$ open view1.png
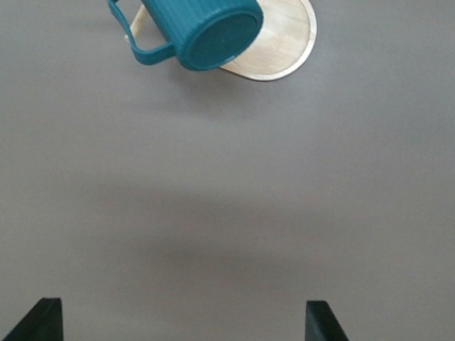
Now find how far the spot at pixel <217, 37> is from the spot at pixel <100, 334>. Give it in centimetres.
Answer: 50.6
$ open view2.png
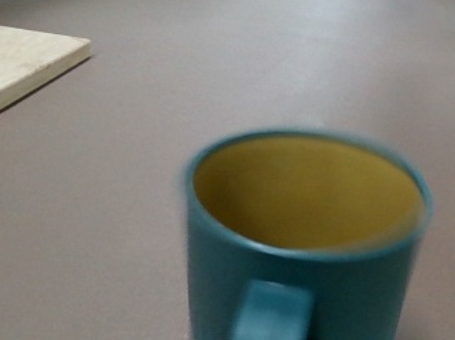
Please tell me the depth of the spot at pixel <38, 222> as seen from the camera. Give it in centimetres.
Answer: 29.7
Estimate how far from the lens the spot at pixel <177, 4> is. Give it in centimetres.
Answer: 78.3
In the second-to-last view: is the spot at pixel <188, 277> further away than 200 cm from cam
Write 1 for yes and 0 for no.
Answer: 0
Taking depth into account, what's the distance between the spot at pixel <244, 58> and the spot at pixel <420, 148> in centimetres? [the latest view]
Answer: 24.8
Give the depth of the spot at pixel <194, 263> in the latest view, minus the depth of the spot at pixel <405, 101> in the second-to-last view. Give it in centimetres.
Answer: -39.0
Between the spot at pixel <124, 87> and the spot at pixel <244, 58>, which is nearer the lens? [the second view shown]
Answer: spot at pixel <124, 87>
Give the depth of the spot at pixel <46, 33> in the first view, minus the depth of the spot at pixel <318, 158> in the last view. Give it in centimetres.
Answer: 36.2
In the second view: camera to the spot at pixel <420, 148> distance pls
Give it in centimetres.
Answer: 41.4
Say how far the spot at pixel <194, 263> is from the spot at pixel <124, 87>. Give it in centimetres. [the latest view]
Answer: 34.2
